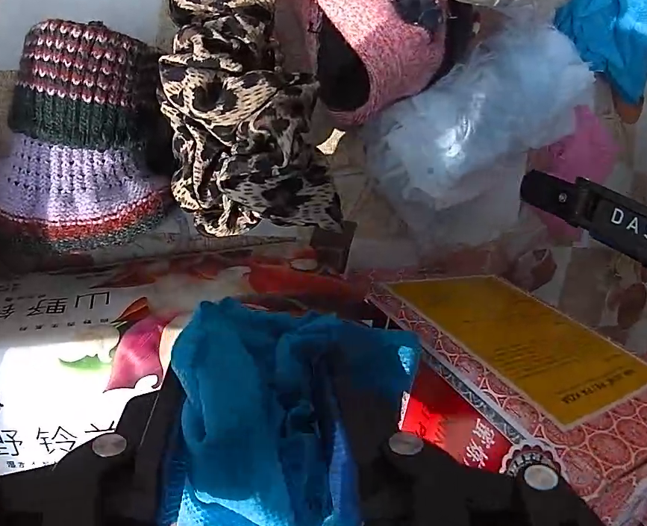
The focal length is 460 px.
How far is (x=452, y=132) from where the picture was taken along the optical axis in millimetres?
157

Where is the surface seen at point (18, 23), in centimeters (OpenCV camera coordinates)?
(-11.2, -9.1, 12.6)

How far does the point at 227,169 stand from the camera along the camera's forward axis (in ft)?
0.384

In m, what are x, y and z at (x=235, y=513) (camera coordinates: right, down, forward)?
(-0.016, 0.052, 0.083)

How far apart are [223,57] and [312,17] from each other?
5.8 cm

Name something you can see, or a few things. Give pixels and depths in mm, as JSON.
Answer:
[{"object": "red-and-yellow box", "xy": [527, 360], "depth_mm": 141}, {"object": "crumpled blue cloth", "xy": [274, 450], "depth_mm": 84}, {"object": "leopard scrunchie", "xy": [236, 106], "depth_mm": 109}, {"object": "white flowered box", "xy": [27, 368], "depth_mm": 108}, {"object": "pink headband", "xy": [371, 39], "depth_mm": 136}, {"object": "knitted hat", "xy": [80, 136], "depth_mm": 111}]

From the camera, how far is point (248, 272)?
16.1 centimetres

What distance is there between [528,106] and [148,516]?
198mm

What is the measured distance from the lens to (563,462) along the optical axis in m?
0.096

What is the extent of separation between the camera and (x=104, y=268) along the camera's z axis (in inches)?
6.49

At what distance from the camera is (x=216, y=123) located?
11.2 centimetres

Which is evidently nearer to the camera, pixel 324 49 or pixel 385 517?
pixel 385 517

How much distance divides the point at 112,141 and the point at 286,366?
0.079m

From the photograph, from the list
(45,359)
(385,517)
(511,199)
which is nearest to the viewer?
(385,517)

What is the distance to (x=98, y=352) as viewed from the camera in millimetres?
116

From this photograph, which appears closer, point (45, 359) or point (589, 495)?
point (589, 495)

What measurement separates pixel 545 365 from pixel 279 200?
102mm

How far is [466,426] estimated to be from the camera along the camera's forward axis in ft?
0.435
